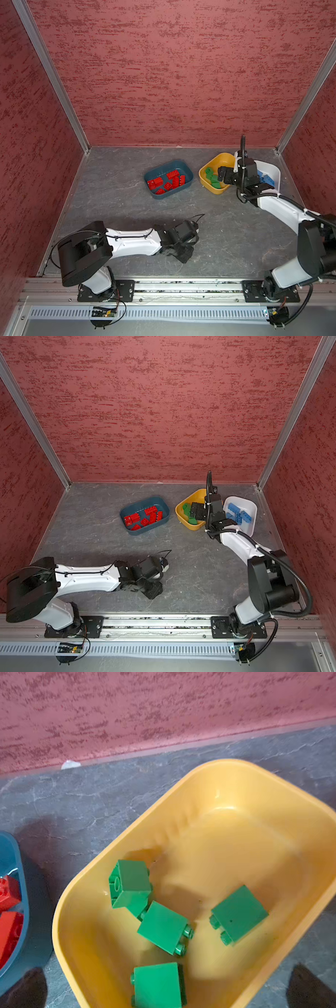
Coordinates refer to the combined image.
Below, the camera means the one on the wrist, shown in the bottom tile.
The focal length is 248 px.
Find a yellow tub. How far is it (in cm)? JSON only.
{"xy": [234, 799], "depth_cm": 28.6}
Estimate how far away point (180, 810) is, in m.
0.278
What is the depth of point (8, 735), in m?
0.405
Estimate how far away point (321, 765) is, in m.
0.307
